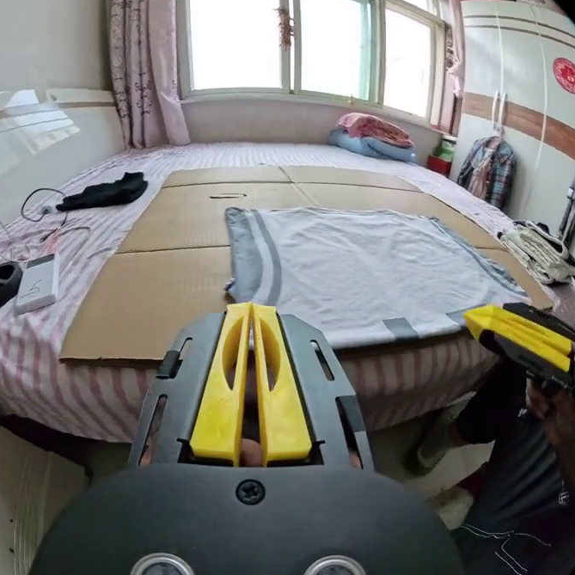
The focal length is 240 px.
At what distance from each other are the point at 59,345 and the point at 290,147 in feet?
7.381

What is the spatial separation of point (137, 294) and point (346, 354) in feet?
1.204

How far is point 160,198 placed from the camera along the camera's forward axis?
0.778 m

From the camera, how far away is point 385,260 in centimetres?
55.2

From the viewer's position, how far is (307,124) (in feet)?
7.535

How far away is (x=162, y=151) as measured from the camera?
1.638 m

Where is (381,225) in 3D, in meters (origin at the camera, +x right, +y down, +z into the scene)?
(0.281, -0.183, 0.692)

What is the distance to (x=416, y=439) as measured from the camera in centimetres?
88.7

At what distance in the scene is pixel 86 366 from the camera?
0.268 metres

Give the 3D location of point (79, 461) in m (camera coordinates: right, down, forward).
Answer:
(-0.725, 0.629, 0.502)

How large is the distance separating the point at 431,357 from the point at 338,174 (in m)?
1.089

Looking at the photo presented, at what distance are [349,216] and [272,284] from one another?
42.4 centimetres

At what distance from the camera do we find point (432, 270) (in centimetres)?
55.0

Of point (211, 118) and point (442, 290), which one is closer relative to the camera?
point (442, 290)

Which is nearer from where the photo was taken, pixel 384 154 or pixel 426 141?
pixel 384 154

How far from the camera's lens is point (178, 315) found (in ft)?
1.147

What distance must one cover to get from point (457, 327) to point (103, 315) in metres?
0.637

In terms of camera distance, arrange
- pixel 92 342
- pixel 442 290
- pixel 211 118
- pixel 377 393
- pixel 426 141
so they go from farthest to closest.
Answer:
pixel 426 141 → pixel 211 118 → pixel 442 290 → pixel 377 393 → pixel 92 342

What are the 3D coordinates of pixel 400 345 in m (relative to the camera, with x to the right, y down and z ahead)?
(0.188, 0.089, 0.371)

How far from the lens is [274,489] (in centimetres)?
4.5

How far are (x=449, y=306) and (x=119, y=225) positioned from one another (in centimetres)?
89.8

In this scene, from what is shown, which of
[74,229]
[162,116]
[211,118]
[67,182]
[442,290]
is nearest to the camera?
[442,290]

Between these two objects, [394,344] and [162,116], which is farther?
[162,116]
